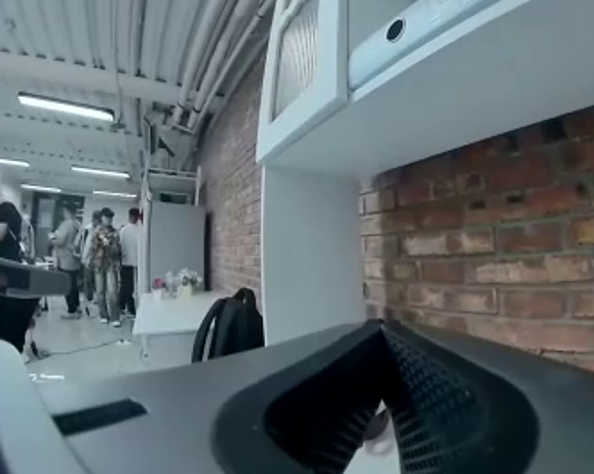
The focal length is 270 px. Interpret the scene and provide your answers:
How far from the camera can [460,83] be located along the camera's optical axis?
22.4 centimetres

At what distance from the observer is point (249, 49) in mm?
1931

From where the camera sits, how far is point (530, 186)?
0.34 metres

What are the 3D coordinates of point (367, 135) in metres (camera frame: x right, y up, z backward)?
(0.105, 0.159, -0.393)

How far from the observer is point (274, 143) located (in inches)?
18.66

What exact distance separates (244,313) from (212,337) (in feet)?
0.69

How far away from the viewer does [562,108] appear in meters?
0.22

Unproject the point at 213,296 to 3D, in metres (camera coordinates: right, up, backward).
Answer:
(-0.679, -0.478, -2.286)

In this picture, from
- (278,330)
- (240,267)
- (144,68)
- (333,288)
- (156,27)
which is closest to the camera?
(278,330)

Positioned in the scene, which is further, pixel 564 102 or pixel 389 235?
pixel 389 235

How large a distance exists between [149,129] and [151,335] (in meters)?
3.50

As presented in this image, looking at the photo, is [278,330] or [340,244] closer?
[278,330]

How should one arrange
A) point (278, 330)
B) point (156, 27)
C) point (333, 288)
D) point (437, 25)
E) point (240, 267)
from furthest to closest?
point (156, 27) > point (240, 267) > point (333, 288) > point (278, 330) > point (437, 25)

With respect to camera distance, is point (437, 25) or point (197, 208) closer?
point (437, 25)

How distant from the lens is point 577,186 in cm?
27.1

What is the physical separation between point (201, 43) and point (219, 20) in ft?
0.74

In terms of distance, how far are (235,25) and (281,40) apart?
1.51m

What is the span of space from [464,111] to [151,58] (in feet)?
11.21

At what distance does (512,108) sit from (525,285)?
0.31 m

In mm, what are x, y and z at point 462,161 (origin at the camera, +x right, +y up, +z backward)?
(327, 148, -460)

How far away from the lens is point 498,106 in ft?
0.84

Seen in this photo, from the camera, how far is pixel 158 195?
2.78 m

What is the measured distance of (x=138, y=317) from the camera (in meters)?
1.49
